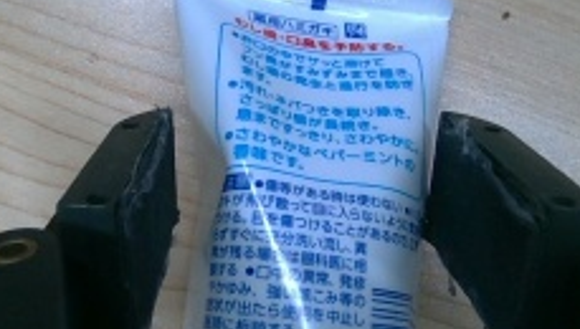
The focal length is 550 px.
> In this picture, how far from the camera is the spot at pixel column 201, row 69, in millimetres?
The camera is 95 mm from the spot at pixel column 201, row 69.
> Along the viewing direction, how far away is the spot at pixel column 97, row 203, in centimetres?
About 7.0 cm.
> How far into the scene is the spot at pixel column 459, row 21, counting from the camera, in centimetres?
Around 12.9 cm.
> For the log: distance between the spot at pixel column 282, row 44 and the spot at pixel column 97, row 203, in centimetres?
It's about 5.1 cm.
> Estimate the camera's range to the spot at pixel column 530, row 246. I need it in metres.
Roughly 0.071 m from the viewpoint.
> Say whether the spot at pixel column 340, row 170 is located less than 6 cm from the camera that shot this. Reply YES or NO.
NO.
